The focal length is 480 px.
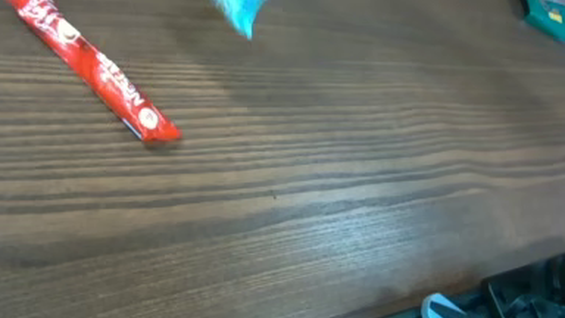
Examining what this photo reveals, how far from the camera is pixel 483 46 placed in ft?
2.011

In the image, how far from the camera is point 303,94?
43.0 centimetres

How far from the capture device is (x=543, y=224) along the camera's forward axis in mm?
513

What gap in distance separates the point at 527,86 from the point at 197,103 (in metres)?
0.441

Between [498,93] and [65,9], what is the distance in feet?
1.547

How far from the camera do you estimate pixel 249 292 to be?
0.322 m

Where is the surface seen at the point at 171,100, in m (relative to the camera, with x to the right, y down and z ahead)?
(-0.085, -0.044, 0.358)

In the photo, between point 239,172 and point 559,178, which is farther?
point 559,178

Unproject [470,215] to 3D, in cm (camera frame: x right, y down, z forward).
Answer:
(17.3, 5.4, 46.6)

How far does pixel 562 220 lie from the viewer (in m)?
0.533

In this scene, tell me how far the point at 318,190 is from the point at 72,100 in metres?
0.199

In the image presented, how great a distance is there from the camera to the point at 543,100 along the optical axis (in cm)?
62.4

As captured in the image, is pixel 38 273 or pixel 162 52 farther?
pixel 162 52

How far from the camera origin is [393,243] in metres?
0.405

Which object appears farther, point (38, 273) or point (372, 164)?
point (372, 164)

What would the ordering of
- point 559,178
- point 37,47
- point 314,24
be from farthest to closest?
point 559,178
point 314,24
point 37,47

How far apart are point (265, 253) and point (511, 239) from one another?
0.879ft

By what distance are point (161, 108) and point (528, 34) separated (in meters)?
0.546

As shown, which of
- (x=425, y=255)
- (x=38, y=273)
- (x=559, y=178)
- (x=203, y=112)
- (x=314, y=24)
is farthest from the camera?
(x=559, y=178)

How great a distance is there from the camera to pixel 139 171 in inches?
12.61

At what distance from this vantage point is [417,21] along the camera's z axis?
22.36 inches

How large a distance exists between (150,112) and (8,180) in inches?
4.03

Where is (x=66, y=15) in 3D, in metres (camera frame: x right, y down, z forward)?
(-0.162, -0.108, 0.346)
